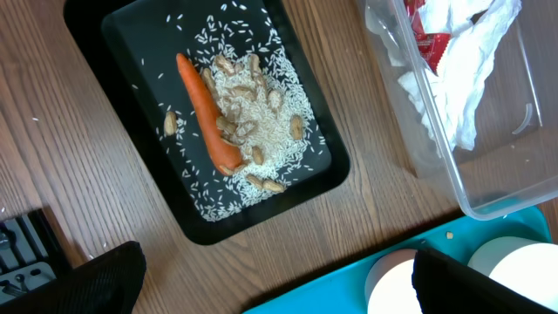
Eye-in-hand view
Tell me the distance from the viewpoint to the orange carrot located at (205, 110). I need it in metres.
approx. 0.300 metres
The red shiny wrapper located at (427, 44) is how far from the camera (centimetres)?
approx. 26.4 centimetres
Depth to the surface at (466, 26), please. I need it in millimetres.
approx. 269 millimetres
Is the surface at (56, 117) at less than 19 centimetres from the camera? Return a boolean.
false
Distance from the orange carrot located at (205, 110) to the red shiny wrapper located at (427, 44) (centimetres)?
approx. 22.8 centimetres
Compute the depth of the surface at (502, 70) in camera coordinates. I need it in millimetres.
approx. 319 millimetres
